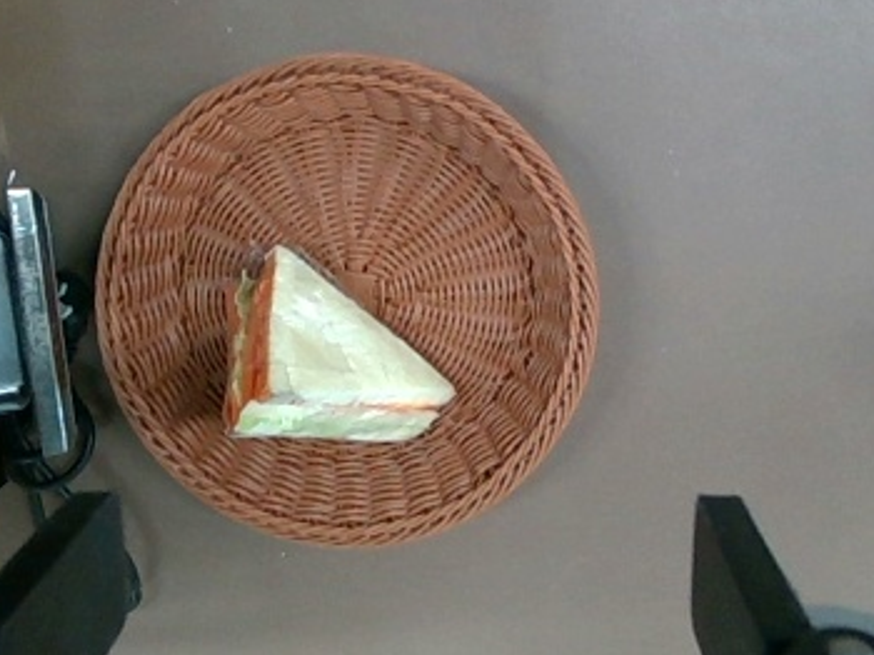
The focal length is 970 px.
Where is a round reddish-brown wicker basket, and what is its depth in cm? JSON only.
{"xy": [435, 161], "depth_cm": 59.0}
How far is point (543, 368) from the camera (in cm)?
59.0
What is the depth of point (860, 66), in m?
0.607
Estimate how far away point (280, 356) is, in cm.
50.6
